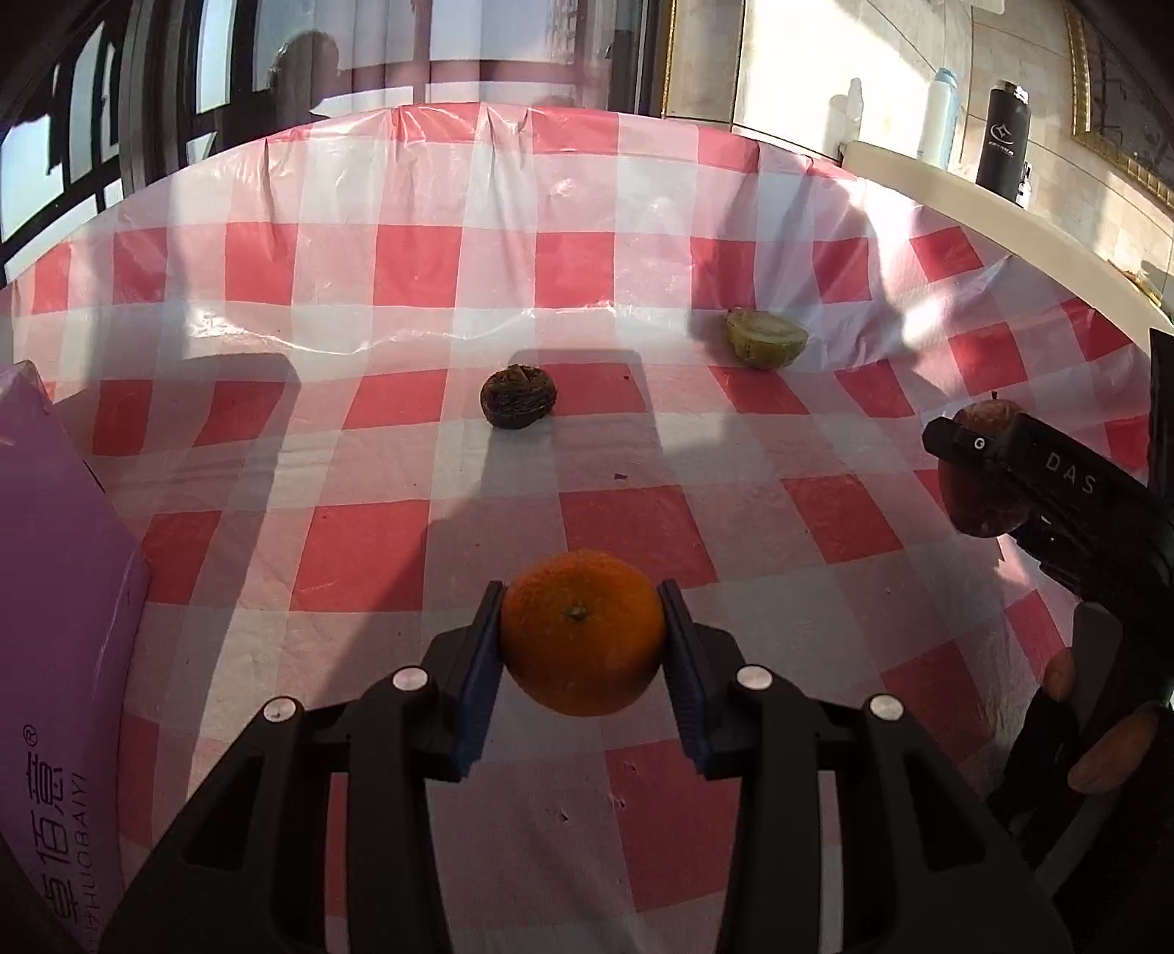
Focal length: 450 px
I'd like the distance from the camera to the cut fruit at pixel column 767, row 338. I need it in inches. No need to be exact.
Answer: The depth is 11 inches.
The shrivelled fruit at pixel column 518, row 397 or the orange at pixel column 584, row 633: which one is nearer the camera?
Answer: Closer: the orange
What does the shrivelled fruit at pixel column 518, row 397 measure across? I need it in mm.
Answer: Best guess: 40 millimeters.
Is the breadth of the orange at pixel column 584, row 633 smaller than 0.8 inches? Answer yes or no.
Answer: No
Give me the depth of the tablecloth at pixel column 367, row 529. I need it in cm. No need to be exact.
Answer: 18 centimeters from the camera.
